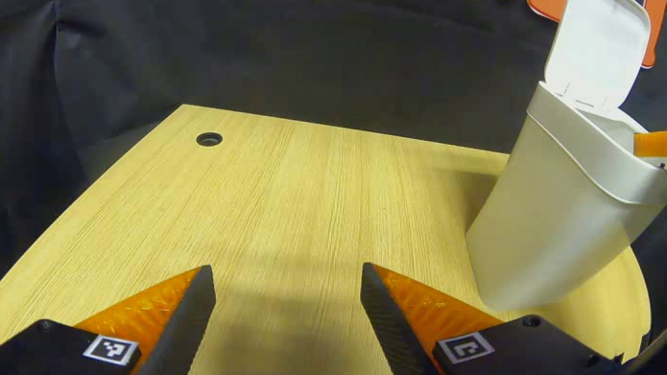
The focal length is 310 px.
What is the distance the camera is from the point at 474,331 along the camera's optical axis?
91mm

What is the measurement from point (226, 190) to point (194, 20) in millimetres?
333

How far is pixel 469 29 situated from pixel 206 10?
439mm

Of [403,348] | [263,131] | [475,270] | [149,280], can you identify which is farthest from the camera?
[263,131]

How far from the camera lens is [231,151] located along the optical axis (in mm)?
492

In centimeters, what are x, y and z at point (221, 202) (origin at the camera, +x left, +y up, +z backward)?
(15.6, -2.8, -41.2)

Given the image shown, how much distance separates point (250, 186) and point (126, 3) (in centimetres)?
43.2

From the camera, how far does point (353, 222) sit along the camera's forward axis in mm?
440

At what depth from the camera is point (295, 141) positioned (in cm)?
54.7

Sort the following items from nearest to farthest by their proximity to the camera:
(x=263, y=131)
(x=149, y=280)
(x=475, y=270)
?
(x=149, y=280)
(x=475, y=270)
(x=263, y=131)

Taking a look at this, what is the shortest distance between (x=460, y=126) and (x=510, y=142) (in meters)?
0.114

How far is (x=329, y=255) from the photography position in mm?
394

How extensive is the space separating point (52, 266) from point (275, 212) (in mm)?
320

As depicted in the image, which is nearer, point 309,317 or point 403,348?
point 403,348

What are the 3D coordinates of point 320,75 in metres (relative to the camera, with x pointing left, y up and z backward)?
(0.019, 0.215, -0.490)

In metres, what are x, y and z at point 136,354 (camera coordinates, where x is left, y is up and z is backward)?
(0.053, -0.060, -0.064)

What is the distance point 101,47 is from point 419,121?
62.4cm

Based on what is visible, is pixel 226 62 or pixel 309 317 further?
pixel 226 62

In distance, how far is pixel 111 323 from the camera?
0.264 ft

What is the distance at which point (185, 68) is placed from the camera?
1.566 feet

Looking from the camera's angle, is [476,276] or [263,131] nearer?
[476,276]

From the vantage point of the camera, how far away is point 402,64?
474 millimetres

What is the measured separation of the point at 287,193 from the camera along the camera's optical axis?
454mm
